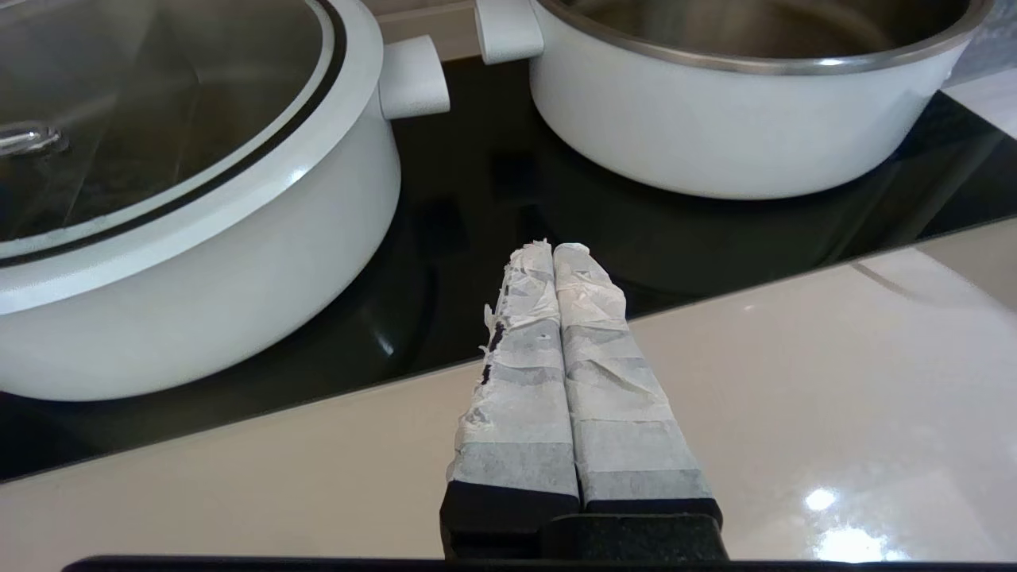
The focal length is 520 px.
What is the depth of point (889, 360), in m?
0.300
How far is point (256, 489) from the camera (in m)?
0.267
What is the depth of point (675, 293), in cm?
33.5
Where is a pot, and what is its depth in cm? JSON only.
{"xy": [739, 135], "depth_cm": 33.0}
